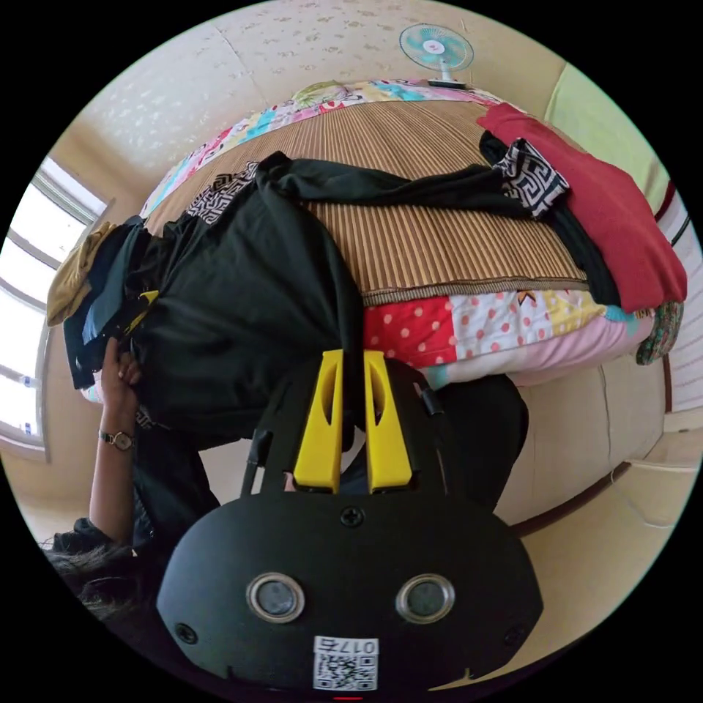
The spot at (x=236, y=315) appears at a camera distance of 267mm.
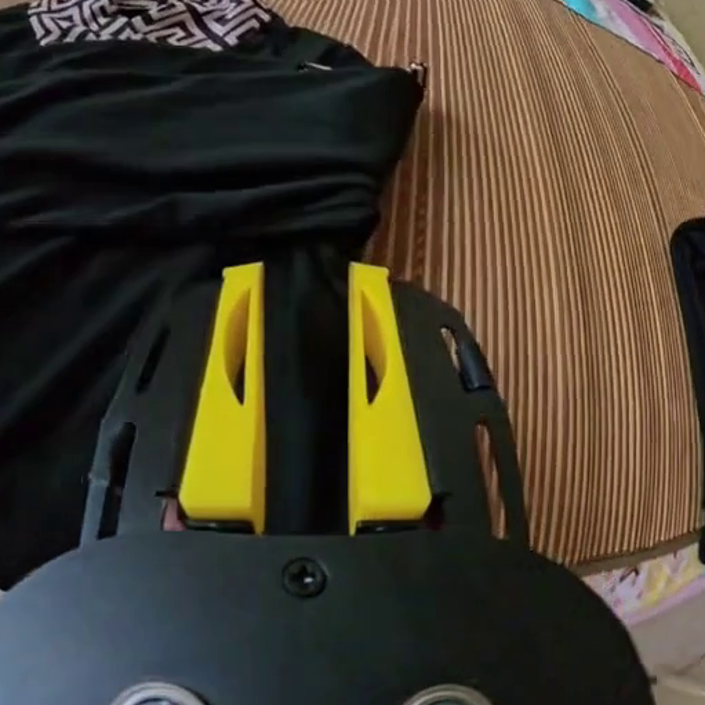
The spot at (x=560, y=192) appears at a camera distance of 363mm.
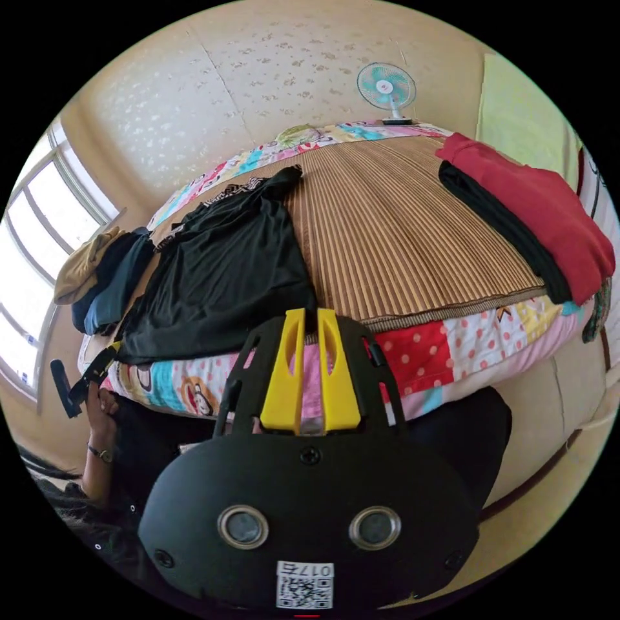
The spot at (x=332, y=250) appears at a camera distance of 290mm.
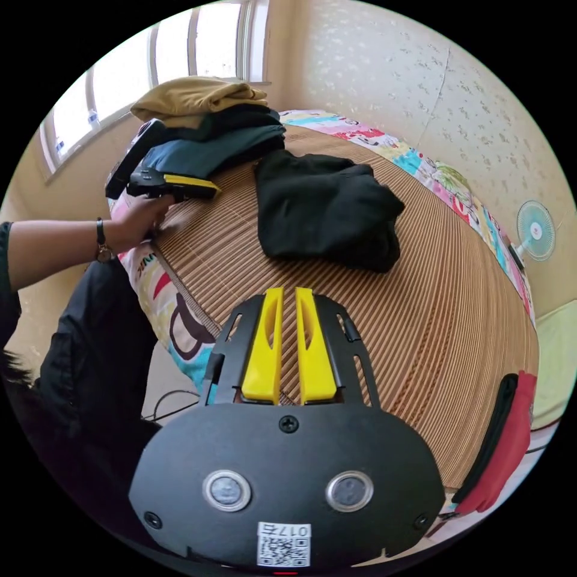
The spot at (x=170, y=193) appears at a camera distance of 245mm.
